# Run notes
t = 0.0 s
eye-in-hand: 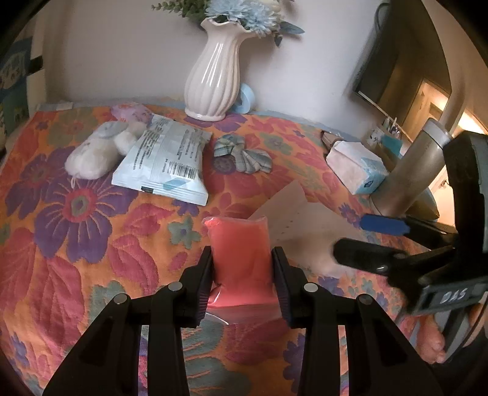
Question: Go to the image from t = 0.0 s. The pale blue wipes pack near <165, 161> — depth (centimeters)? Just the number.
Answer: 14.7

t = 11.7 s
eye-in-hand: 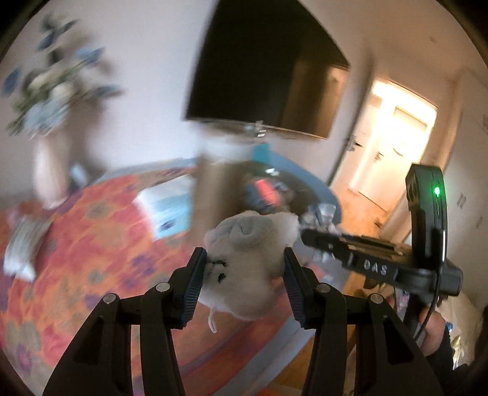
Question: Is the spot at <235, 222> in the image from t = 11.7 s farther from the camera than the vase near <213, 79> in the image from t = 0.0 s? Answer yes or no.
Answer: No

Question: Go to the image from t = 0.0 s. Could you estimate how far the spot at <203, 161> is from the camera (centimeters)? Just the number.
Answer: 20.8

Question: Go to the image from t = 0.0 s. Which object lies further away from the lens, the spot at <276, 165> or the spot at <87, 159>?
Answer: spot at <276, 165>

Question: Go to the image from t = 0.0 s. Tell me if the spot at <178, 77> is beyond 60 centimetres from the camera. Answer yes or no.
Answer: No

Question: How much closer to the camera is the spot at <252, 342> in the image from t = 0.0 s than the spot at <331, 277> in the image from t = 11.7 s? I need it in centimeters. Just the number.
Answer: 21.8

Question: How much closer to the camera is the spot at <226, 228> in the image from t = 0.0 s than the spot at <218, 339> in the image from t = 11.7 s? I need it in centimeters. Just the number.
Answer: 7.7

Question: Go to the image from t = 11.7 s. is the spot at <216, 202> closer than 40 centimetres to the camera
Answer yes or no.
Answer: Yes

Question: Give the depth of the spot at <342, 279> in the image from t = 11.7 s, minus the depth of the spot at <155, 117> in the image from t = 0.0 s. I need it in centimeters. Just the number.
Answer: 11.1

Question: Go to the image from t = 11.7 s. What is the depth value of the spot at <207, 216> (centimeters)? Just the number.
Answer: 24.5

